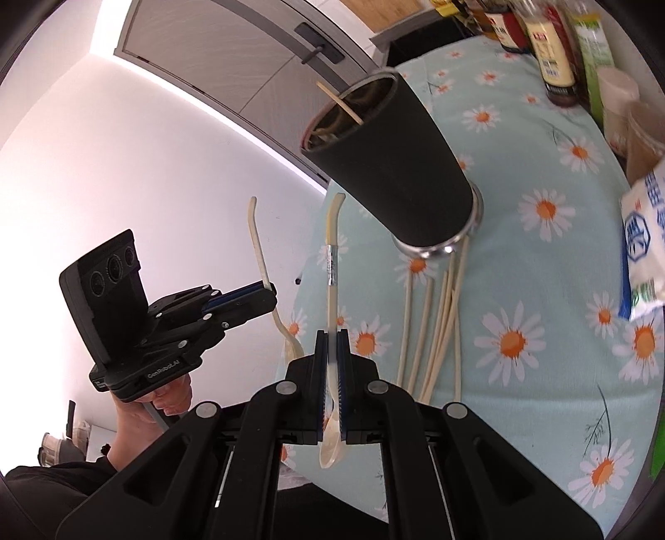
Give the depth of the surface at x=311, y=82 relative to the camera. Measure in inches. 41.9
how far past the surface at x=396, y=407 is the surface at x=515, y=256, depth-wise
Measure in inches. 4.8
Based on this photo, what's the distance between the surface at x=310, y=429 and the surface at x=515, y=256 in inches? 8.9
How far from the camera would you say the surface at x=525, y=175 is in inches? 7.9
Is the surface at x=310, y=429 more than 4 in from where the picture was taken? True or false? False
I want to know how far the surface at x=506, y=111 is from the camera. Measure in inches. 9.4
